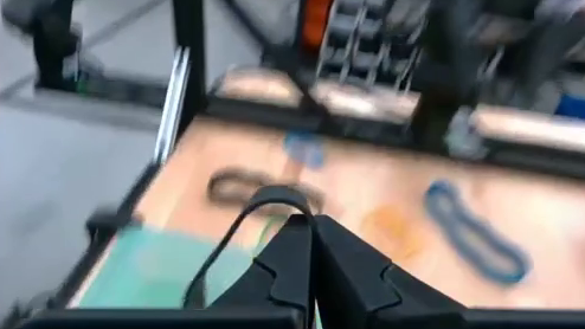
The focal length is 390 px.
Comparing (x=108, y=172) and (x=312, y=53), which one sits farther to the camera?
(x=312, y=53)

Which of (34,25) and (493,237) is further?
(34,25)

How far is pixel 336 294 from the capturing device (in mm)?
79

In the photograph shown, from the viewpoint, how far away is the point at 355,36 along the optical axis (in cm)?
208.0

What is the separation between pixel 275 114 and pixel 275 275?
0.54 m

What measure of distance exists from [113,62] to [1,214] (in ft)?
4.54

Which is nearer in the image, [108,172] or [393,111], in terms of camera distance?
[393,111]

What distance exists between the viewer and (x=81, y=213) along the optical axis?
1.44m

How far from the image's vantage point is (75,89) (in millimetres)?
609

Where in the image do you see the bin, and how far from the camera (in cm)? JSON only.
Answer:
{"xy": [146, 276], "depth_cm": 37.0}

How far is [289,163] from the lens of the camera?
53.7cm

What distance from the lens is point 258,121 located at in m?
0.59

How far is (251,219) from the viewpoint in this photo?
44.6cm

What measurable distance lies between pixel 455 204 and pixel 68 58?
0.61 metres

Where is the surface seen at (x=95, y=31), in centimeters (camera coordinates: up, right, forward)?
(97.8, -145.0, 272.4)

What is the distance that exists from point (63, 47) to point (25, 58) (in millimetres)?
2376

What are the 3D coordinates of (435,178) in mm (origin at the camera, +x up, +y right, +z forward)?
(-19, 196, 544)

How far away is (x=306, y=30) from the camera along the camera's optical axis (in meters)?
2.37
